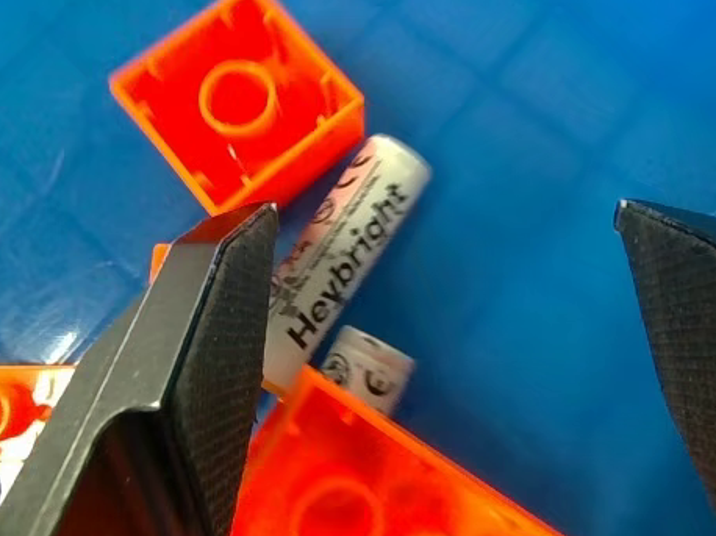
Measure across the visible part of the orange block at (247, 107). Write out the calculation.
Real size ≈ 3.8 cm
Edge pixels: (182, 27), (308, 182)
Size in the image = √((308 − 182)² + (182 − 27)²) = 200 px
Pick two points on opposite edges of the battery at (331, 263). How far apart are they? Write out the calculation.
Real size ≈ 1.4 cm
Edge pixels: (298, 240), (359, 283)
Size in the image = √((359 − 298)² + (283 − 240)²) = 75 px
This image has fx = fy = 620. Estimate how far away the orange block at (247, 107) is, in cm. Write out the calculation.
Distance from the camera = focal length × real size ÷ size in the image = 620 × 3.8 ÷ 200 = 11.8 cm
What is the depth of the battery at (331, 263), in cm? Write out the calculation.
Distance from the camera = focal length × real size ÷ size in the image = 620 × 1.4 ÷ 75 = 11.6 cm
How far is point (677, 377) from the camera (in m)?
0.083
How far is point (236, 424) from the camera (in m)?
0.075
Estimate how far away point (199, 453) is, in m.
0.064
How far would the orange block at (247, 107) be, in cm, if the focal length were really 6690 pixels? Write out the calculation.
Distance from the camera = focal length × real size ÷ size in the image = 6690 × 3.8 ÷ 200 = 127.1 cm
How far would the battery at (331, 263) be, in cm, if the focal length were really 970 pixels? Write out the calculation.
Distance from the camera = focal length × real size ÷ size in the image = 970 × 1.4 ÷ 75 = 18.1 cm
